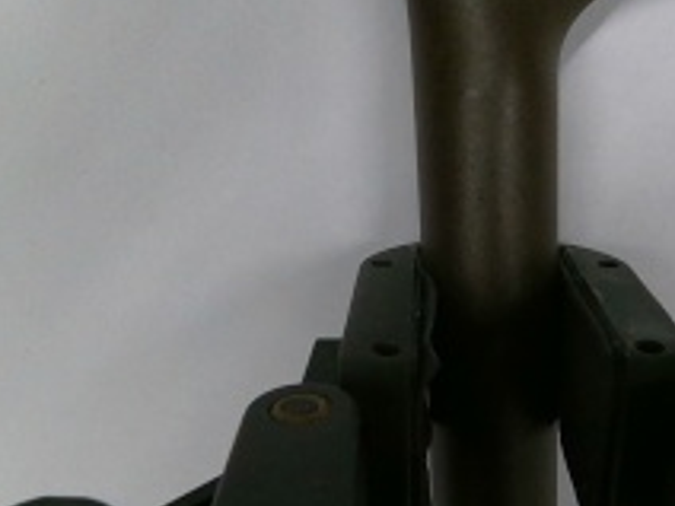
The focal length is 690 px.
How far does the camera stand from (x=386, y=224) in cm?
10.5

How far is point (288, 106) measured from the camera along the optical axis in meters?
0.103

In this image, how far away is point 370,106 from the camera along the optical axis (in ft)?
0.332

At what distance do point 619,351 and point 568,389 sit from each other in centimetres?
1.5

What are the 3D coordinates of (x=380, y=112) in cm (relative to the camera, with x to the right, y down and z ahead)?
(0.7, -2.0, 10.1)

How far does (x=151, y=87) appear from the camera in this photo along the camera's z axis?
106mm

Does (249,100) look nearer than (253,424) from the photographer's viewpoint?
No

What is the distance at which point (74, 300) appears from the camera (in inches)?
4.54

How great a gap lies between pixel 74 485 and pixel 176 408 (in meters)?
0.024

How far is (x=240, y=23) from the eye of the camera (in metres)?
0.102

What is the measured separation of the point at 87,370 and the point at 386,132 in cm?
6.2

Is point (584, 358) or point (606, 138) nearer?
point (584, 358)

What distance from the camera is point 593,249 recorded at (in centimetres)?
10.0

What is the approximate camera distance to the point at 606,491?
7.3 centimetres

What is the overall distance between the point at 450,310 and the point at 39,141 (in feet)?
0.221

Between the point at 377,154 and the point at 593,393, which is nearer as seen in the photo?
the point at 593,393

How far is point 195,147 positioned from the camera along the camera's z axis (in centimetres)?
10.7

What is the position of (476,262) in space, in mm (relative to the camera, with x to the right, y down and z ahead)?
(16, 1, 78)

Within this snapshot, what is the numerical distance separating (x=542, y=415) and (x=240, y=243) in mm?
52

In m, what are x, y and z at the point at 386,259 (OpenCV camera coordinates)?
(0.007, 0.001, 0.096)

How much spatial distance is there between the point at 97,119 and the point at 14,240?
0.024m
